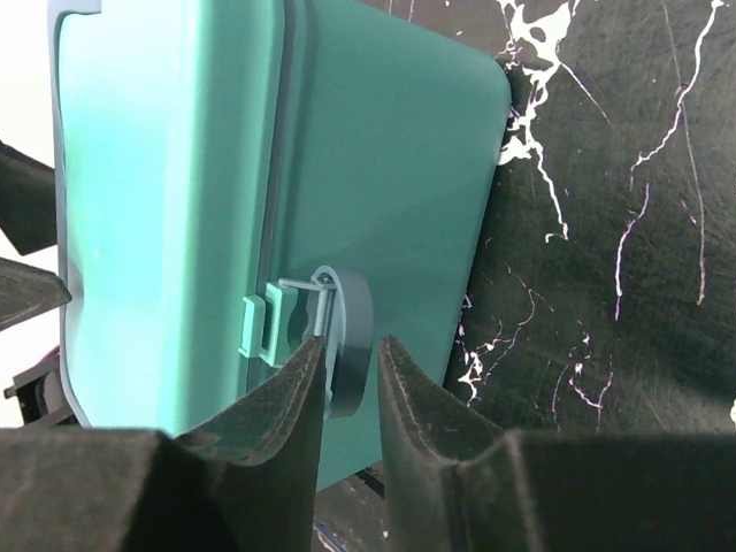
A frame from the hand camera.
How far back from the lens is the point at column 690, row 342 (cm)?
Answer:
18.4cm
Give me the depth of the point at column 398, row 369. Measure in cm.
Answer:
11.2cm
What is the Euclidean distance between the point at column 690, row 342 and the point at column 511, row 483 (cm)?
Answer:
18.0cm
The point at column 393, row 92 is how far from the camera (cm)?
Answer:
18.0cm
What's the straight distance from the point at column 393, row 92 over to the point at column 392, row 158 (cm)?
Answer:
2.3cm
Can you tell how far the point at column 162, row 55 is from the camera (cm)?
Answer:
14.3cm
